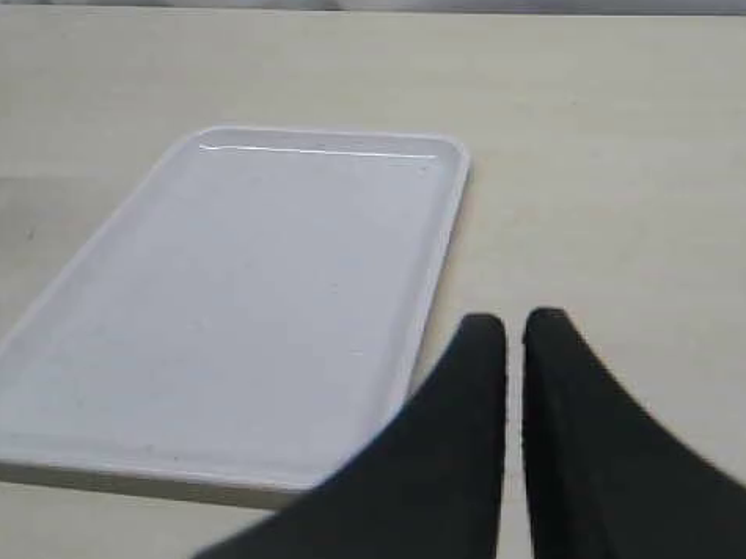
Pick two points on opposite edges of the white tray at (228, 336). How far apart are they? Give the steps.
Real size ≈ 20.1 cm
Opposite edges: (36, 301), (425, 318)
Size in pixels = √((425 − 36)² + (318 − 301)²) = 389 px
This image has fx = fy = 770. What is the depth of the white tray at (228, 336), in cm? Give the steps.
Distance from the camera = focal length × real size / size in pixels = 770 × 20.1 / 389 = 39.8 cm
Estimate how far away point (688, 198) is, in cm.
47.3
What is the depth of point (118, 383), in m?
0.36
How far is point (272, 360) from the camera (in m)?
0.37
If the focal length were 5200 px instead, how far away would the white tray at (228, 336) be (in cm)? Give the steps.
Distance from the camera = focal length × real size / size in pixels = 5200 × 20.1 / 389 = 268.7 cm
